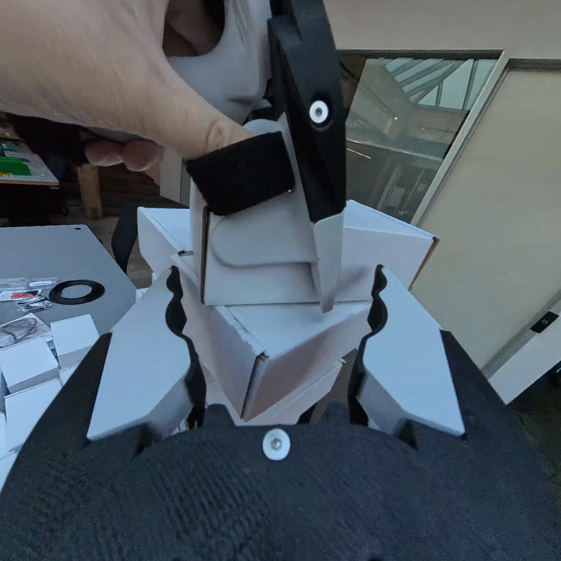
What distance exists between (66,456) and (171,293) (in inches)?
2.38

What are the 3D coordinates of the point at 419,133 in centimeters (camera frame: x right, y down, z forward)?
(103.6, -109.1, 175.2)

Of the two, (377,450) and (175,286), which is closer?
(377,450)

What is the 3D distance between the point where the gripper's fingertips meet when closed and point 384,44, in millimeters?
2445

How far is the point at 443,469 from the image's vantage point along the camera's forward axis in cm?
4.9

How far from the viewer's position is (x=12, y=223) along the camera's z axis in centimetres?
232.6

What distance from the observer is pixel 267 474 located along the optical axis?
0.05m

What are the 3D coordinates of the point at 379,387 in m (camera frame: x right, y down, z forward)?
(0.027, 0.030, 0.065)

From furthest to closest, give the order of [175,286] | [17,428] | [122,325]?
1. [17,428]
2. [175,286]
3. [122,325]

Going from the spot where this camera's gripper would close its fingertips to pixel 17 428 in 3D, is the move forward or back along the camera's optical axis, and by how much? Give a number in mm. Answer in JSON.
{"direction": "forward", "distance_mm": 410}

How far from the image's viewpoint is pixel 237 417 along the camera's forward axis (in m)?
0.19

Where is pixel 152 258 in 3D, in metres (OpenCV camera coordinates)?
(-0.119, -0.021, 0.219)

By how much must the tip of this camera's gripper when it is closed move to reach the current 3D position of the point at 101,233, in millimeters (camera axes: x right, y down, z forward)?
(-2440, -636, 3064)

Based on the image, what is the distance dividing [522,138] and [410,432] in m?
2.17

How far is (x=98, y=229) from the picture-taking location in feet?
10.71

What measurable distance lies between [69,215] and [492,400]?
4604mm

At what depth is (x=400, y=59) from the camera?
1732 millimetres

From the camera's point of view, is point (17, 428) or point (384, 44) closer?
point (17, 428)

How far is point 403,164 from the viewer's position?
6.094 ft

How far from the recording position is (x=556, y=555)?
0.129 feet

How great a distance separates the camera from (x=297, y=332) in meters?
0.13

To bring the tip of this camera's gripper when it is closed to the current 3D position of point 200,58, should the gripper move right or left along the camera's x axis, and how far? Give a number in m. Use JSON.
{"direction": "left", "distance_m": 0.031}

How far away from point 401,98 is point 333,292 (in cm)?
233.1

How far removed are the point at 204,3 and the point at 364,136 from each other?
7.698ft

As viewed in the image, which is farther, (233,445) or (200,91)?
(200,91)

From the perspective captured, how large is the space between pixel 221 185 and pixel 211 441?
79mm

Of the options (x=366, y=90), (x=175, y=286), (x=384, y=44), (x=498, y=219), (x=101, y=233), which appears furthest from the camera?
(x=101, y=233)
